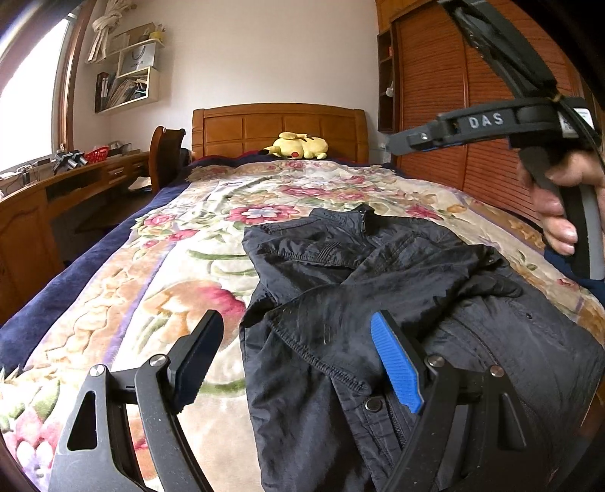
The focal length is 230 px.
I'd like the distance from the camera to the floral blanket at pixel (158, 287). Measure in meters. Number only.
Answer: 0.322
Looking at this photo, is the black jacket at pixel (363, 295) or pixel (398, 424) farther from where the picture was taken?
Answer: black jacket at pixel (363, 295)
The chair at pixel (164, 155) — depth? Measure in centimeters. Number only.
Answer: 99.8
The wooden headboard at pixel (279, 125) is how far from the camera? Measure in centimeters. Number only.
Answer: 158.6
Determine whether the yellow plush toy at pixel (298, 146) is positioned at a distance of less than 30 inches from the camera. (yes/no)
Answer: No
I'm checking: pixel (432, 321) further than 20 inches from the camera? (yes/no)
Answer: No
